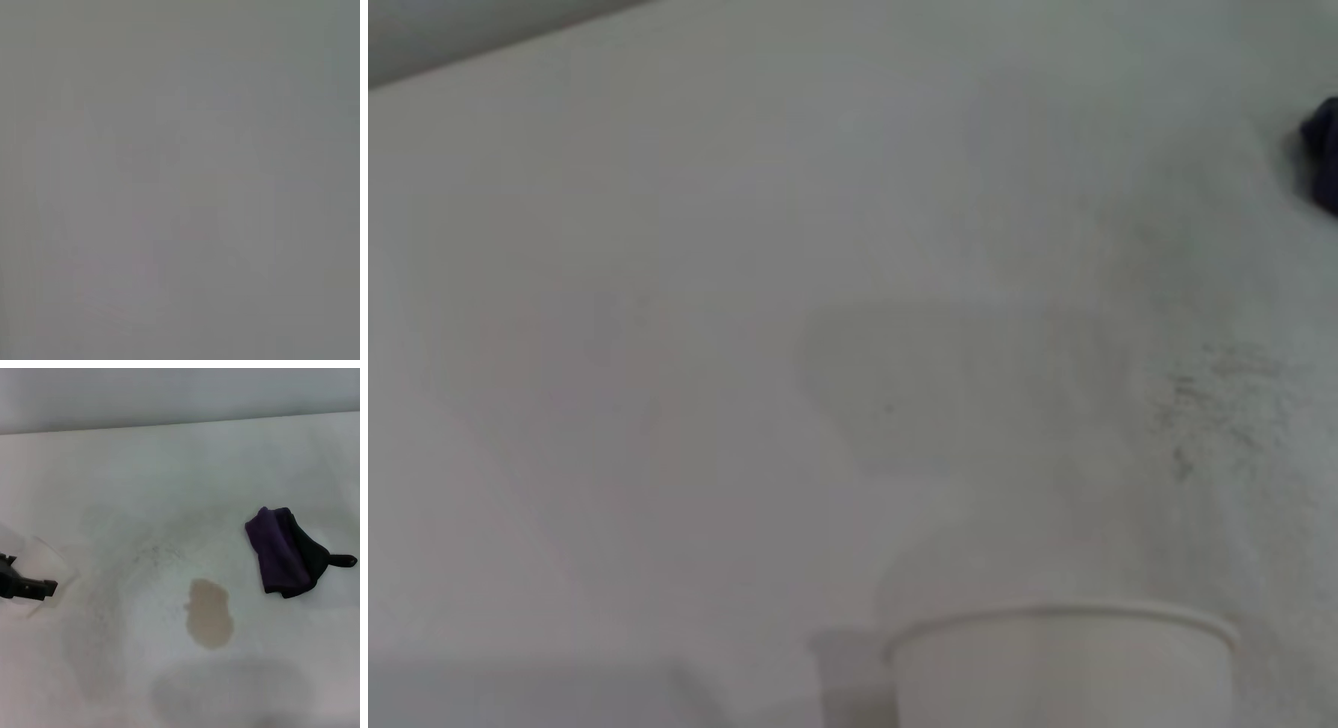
camera-nearest of the rag located at <1324, 152> and the spot at pixel <462, 568>:
the spot at pixel <462, 568>
estimated depth of the spot at pixel <472, 277>:
11.2 in
the spot at pixel <831, 213> vs the spot at pixel <571, 298> farther:
the spot at pixel <831, 213>
the spot at pixel <1006, 454> depth value:
11.2 in
greater camera distance (the spot at pixel <443, 281>, the spot at pixel <846, 155>):
the spot at pixel <846, 155>
